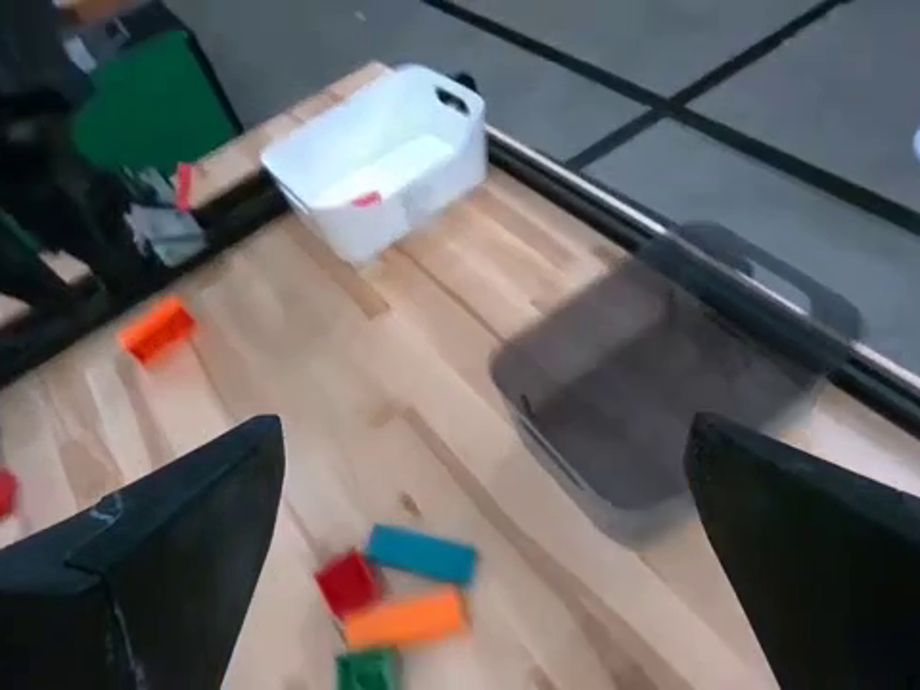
### In a sideways sweep starting at the far left edge of the camera view, does the gripper line up with the red cube seen at [347, 581] before or after its current spot?
Before.

### If the gripper moved a little to the left in this view, would it get closer to the red cube seen at [347, 581]?
Yes.

